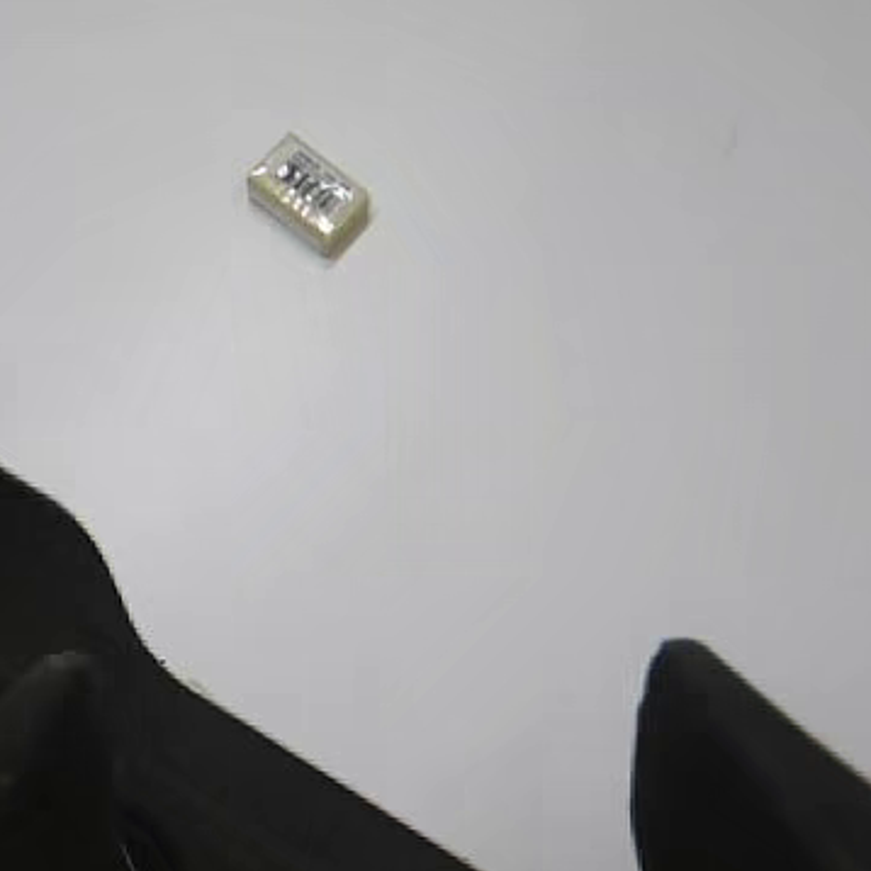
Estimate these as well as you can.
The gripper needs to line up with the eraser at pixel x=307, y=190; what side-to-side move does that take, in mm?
16 mm to the left.
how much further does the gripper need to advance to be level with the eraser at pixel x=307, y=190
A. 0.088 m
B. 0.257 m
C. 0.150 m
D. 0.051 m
B
